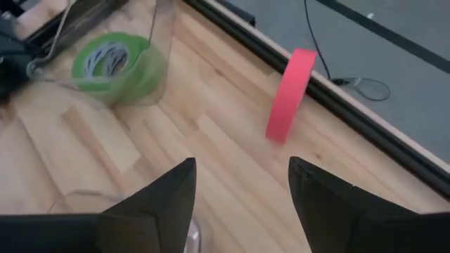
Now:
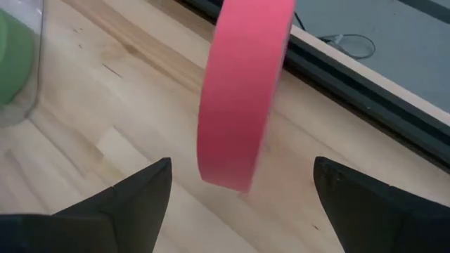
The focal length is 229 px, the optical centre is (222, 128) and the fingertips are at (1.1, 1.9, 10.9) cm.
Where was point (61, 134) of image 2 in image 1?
[175, 114]
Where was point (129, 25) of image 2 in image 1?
[219, 59]
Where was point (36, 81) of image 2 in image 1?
[163, 84]
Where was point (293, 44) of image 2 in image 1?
[313, 82]
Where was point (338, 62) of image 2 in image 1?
[338, 95]
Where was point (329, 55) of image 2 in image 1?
[334, 89]
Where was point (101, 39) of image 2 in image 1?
[202, 64]
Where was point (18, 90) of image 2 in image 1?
[153, 88]
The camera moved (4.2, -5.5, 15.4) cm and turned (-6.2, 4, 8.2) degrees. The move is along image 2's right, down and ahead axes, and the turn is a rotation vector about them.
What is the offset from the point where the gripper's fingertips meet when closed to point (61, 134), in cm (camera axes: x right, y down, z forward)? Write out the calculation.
In image 1: (175, 114)
Lens distortion: small
Without the rotation = (175, 114) rotated by (6.2, -4, -8.2) degrees = (154, 97)
Disparity in x = 154 - 61 = 93 px
Pixels from centre = 154 - 222 = -68 px
Depth = (focal length * move right - pixels from centre * move ahead) / disparity = (229 * 4.2 - (-68) * 15.4) / 93 = (961.8 - (-1047.2)) / 93 = 2009 / 93 = 21.6 cm
Right of the camera: about -15.4 cm
Down from the camera: about 0.6 cm
From the fingertips = (right, down, depth) - fingertips = (-15.4, 0.6, 21.6) - (1.1, 1.9, 10.9) = (-16.5, -1.3, 10.7) cm
Would the fingertips close on that exact spot? no
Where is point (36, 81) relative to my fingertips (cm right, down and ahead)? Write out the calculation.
In image 1: (163, 84)
Lens distortion: small
Without the rotation = (163, 84) rotated by (6.2, -4, -8.2) degrees = (136, 67)
Disparity in x = 136 - 36 = 100 px
Pixels from centre = 136 - 222 = -86 px
Depth = (focal length * move right - pixels from centre * move ahead) / disparity = (229 * 4.2 - (-86) * 15.4) / 100 = (961.8 - (-1324.4)) / 100 = 2286.2 / 100 = 22.9 cm
Right of the camera: about -18.9 cm
Down from the camera: about -4.8 cm
From the fingertips = (right, down, depth) - fingertips = (-18.9, -4.8, 22.9) - (1.1, 1.9, 10.9) = (-20.0, -6.7, 12.0) cm
Would the fingertips close on that exact spot? no
